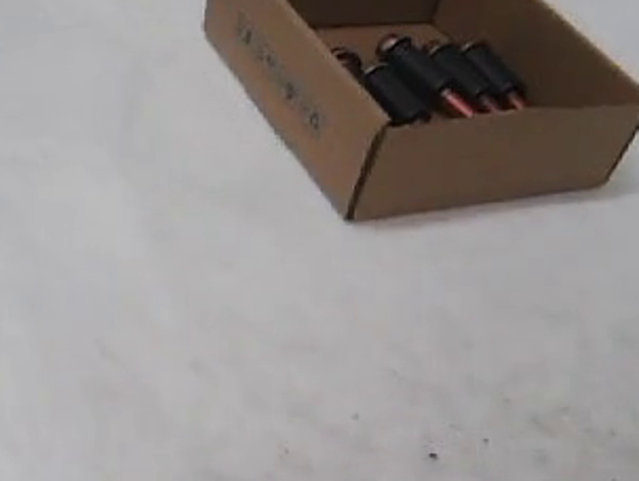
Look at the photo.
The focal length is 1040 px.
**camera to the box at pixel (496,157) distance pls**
0.442 metres

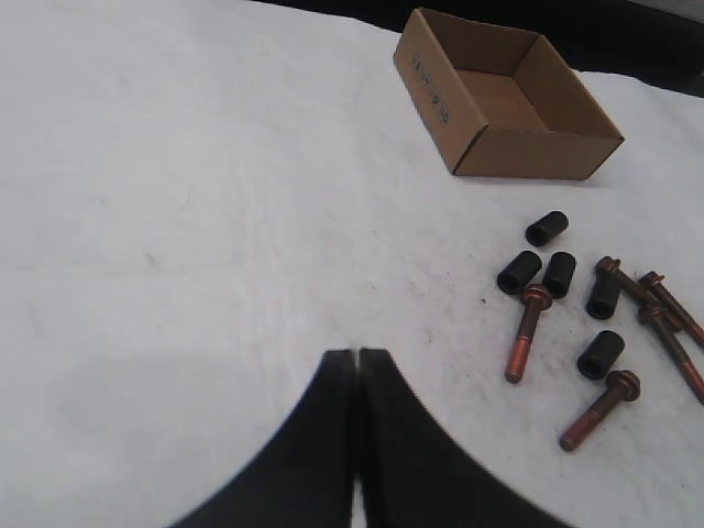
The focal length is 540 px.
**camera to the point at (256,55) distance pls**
0.423 metres

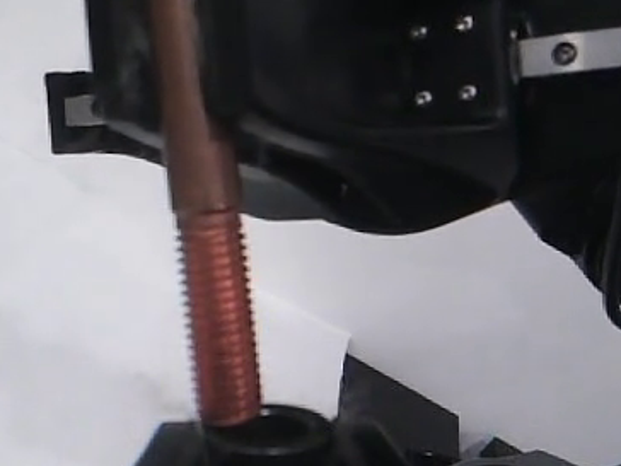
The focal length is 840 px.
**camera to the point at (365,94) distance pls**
0.148 metres

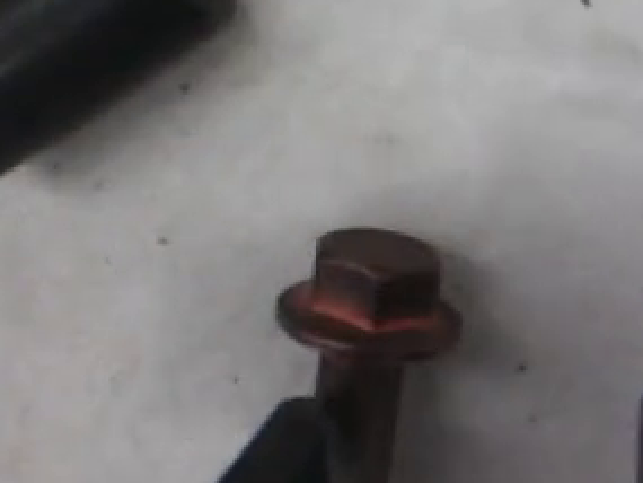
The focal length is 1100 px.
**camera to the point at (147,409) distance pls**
0.137 metres

